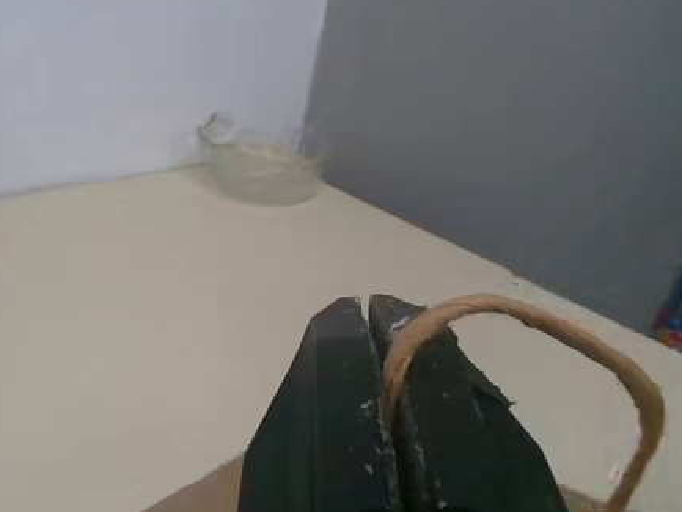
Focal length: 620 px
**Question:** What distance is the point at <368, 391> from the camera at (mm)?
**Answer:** 67

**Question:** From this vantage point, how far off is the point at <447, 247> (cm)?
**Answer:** 77.7

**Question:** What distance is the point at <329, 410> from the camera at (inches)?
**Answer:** 2.5

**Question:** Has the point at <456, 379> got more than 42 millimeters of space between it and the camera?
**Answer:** Yes.

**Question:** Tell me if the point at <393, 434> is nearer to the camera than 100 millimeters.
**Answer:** Yes.

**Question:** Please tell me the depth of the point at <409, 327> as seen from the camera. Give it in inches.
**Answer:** 3.0

